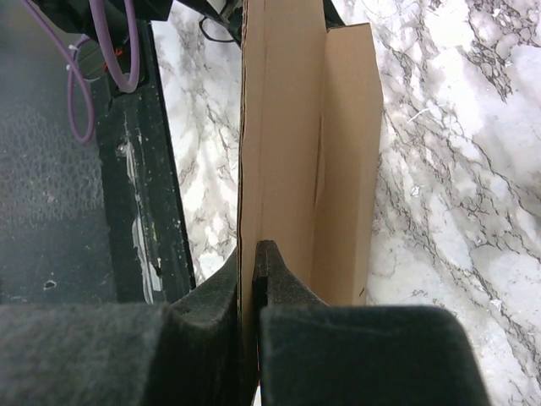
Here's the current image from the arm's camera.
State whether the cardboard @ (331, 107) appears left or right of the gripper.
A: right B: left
A
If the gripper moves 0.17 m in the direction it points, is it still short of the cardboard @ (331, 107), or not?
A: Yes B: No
B
